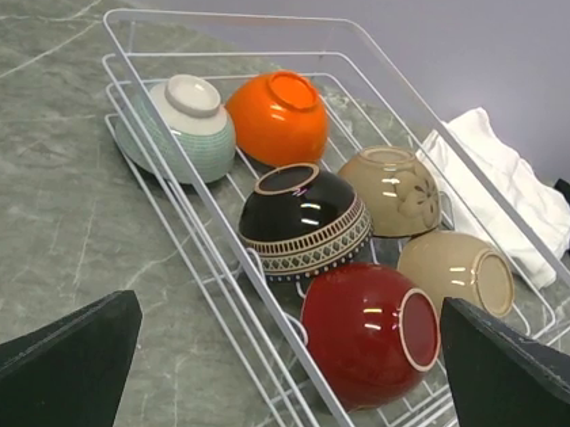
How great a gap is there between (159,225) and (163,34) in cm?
28.8

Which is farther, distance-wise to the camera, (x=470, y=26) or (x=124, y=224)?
(x=470, y=26)

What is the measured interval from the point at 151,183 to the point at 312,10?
323 mm

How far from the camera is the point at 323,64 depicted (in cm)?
71.8

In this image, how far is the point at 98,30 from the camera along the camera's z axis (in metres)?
0.60

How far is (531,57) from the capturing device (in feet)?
2.29

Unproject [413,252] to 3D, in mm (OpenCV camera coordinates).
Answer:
(111, 34, 455)

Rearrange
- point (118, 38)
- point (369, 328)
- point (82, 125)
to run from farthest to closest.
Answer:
point (118, 38) > point (82, 125) > point (369, 328)

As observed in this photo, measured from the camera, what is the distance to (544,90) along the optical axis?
72.9cm

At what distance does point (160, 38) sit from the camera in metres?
0.64

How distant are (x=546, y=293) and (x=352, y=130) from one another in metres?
0.32

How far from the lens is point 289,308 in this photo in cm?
42.9

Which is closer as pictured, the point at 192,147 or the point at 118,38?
the point at 192,147

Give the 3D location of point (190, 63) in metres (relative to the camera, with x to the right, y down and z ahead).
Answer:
(-0.110, -0.175, 0.636)

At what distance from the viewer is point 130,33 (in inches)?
24.41

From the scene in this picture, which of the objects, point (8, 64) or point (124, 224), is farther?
point (8, 64)

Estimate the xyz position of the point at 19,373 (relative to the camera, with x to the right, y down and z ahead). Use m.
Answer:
(-0.046, 0.028, 0.092)

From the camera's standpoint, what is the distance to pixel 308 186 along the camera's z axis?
1.319ft

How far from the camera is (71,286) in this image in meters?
0.40

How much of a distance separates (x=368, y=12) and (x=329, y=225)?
1.257 ft

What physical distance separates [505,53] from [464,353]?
0.67 m

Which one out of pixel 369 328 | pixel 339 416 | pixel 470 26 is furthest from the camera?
pixel 470 26

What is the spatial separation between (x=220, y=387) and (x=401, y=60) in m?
0.50
